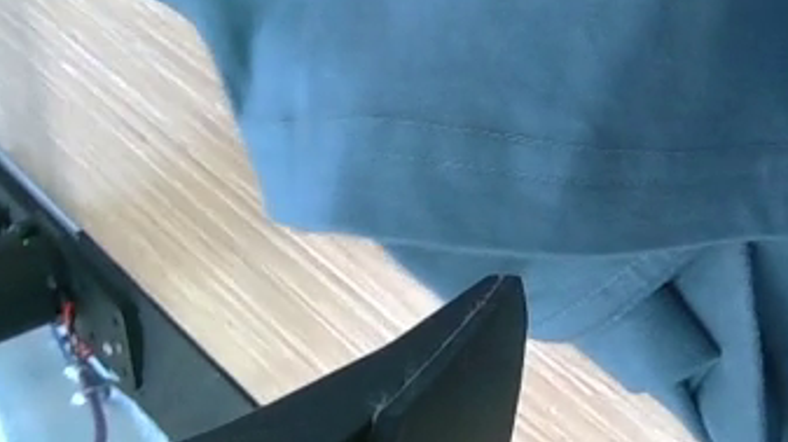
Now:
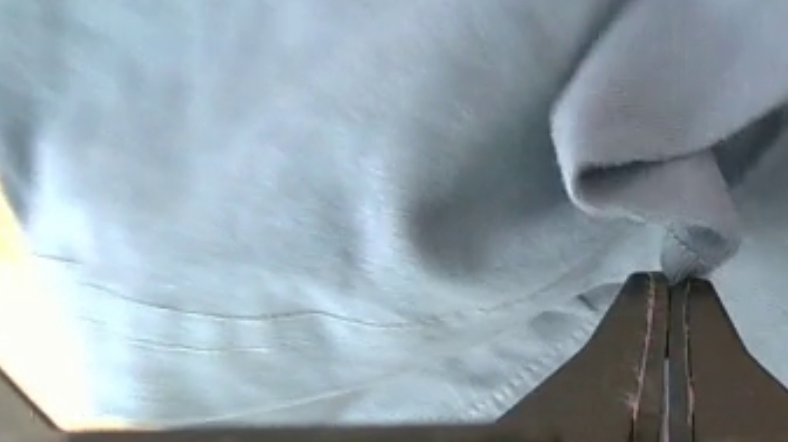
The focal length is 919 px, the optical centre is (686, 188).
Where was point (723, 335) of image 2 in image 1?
on the gripper
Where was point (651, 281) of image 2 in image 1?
moved
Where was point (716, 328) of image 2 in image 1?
on the gripper
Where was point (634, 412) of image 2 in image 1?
on the gripper
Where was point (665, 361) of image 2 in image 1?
on the gripper
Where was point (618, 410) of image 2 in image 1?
on the gripper
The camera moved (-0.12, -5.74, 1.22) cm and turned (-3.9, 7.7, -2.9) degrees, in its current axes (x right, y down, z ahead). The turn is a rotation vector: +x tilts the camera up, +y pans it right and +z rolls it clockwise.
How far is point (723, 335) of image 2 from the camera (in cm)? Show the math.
Match in image 1: it moves with the camera, so can't triangulate
Estimated depth ≈ 11.4 cm
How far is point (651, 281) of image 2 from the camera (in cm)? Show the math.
Match in image 1: it moved, so can't triangulate
Estimated depth ≈ 14.1 cm
